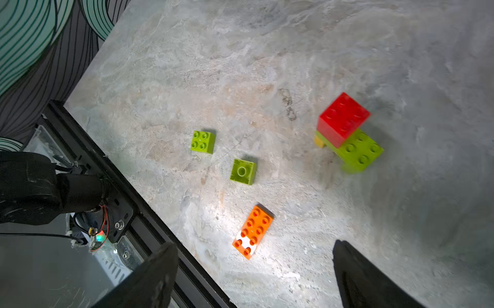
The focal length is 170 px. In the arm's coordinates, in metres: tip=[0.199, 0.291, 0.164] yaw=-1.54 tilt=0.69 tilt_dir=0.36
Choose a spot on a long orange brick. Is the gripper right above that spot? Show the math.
Long orange brick: at (253, 231)
Spot straight below the gripper: (281, 212)
Error right in the picture ≈ -0.040 m
Error up in the picture ≈ -0.026 m
Picture right, in the arm's axes = (cos(yaw), sin(yaw)) = (cos(-1.54), sin(-1.54)) = (0.031, -1.000)
Picture up, in the arm's axes = (-sin(yaw), cos(yaw)) = (1.000, 0.031)
Move = error right × picture right + error up × picture up = -0.040 × (0.031, -1.000) + (-0.026) × (1.000, 0.031) = (-0.027, 0.039) m
Goal = tip + move = (0.199, 0.291) + (-0.027, 0.039) = (0.172, 0.330) m
Distance to move = √((-0.027)² + 0.039²) = 0.047 m
Lined up (within 0.02 m)? 0.047 ≥ 0.02, so no
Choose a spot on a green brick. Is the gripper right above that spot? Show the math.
Green brick: at (242, 172)
Spot straight below the gripper: (281, 212)
Error right in the picture ≈ -0.055 m
Error up in the picture ≈ 0.053 m
Picture right, in the arm's axes = (cos(yaw), sin(yaw)) = (cos(-1.54), sin(-1.54)) = (0.031, -1.000)
Picture up, in the arm's axes = (-sin(yaw), cos(yaw)) = (1.000, 0.031)
Move = error right × picture right + error up × picture up = -0.055 × (0.031, -1.000) + 0.053 × (1.000, 0.031) = (0.051, 0.057) m
Goal = tip + move = (0.199, 0.291) + (0.051, 0.057) = (0.250, 0.348) m
Distance to move = √(0.051² + 0.057²) = 0.076 m
Lined up (within 0.02 m)? 0.076 ≥ 0.02, so no
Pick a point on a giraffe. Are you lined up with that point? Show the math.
Giraffe: at (344, 131)
Spot straight below the gripper: (281, 212)
Error right in the picture ≈ 0.066 m
Error up in the picture ≈ 0.079 m
Picture right, in the arm's axes = (cos(yaw), sin(yaw)) = (cos(-1.54), sin(-1.54)) = (0.031, -1.000)
Picture up, in the arm's axes = (-sin(yaw), cos(yaw)) = (1.000, 0.031)
Move = error right × picture right + error up × picture up = 0.066 × (0.031, -1.000) + 0.079 × (1.000, 0.031) = (0.081, -0.064) m
Goal = tip + move = (0.199, 0.291) + (0.081, -0.064) = (0.280, 0.227) m
Distance to move = √(0.081² + (-0.064)²) = 0.103 m
Lined up (within 0.02 m)? 0.103 ≥ 0.02, so no
